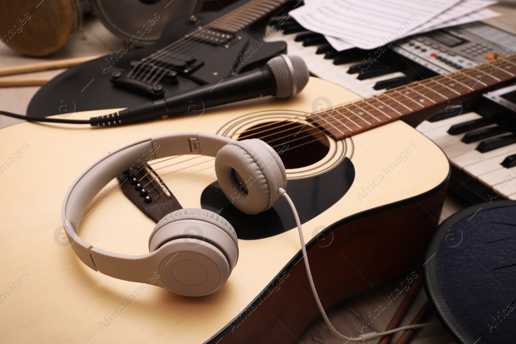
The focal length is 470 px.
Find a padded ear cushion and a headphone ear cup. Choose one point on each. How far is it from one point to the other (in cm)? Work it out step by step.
Padded ear cushion: pixel (199, 217), depth ≈ 28.8 cm
Headphone ear cup: pixel (195, 250), depth ≈ 28.0 cm
Difference in the image plane ≈ 1.9 cm
Depth difference = 28.8 - 28.0 = 0.8 cm
Distance = sqrt(difference in the image plane^2 + depth difference^2) = sqrt(1.9^2 + 0.8^2) = 2.1 cm
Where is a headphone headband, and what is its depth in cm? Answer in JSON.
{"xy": [106, 175], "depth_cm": 37.3}
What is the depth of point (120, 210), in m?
0.38
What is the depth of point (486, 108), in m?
0.55
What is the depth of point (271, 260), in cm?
34.1
